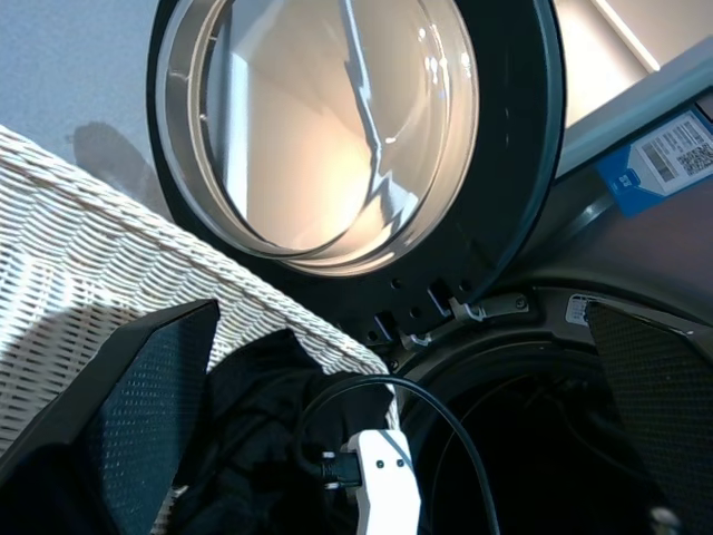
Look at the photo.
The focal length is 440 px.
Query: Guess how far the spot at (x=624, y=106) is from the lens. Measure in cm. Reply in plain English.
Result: The camera sees the spot at (x=624, y=106) at a depth of 33 centimeters.
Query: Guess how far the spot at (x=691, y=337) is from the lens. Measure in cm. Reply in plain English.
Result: The camera sees the spot at (x=691, y=337) at a depth of 8 centimeters.
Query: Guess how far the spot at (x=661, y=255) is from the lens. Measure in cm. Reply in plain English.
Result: The camera sees the spot at (x=661, y=255) at a depth of 32 centimeters.
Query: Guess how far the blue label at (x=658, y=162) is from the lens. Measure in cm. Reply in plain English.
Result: The camera sees the blue label at (x=658, y=162) at a depth of 32 centimeters.
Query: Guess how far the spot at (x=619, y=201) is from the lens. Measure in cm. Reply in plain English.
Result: The camera sees the spot at (x=619, y=201) at a depth of 33 centimeters.
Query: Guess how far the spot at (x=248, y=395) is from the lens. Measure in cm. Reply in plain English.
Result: The camera sees the spot at (x=248, y=395) at a depth of 32 centimeters.
